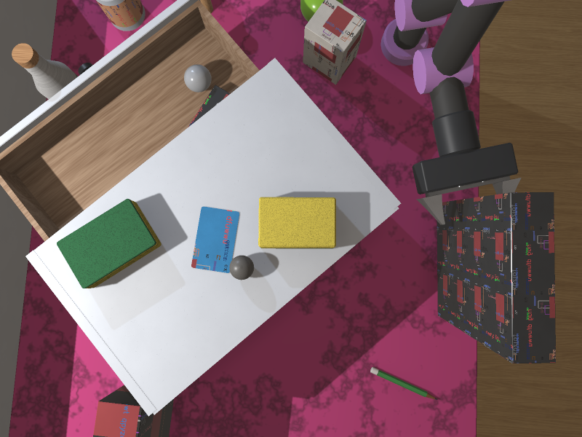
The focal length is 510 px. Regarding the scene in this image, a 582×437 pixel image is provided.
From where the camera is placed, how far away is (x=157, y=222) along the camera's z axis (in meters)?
0.70

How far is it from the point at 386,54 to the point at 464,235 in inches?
15.22

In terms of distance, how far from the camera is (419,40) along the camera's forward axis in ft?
2.96

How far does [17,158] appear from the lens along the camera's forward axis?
0.78 meters

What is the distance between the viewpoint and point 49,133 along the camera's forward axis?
778 millimetres

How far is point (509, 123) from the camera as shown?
1.61 metres

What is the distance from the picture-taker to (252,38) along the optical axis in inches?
37.76

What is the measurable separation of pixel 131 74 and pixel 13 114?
308 millimetres

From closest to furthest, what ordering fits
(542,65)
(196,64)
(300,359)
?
(196,64) < (300,359) < (542,65)

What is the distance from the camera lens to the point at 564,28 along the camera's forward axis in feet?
5.40

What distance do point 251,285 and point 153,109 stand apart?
1.121ft

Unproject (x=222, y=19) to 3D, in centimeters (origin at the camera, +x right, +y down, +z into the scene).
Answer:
(-12.9, -37.8, 96.4)

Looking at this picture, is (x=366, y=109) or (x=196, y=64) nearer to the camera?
(x=196, y=64)

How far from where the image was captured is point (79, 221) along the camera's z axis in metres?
0.70

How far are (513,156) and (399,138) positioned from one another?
0.26 metres

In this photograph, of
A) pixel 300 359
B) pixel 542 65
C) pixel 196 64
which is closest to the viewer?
pixel 196 64

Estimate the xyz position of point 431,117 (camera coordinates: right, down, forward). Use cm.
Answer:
(26.1, -18.7, 94.1)

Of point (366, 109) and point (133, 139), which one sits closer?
point (133, 139)

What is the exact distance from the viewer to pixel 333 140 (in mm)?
718

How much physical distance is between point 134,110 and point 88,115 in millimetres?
72

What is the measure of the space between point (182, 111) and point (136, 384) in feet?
1.38

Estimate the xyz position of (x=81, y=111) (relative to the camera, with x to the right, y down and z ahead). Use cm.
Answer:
(-32.6, -16.6, 79.1)

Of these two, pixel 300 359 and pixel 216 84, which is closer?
pixel 216 84
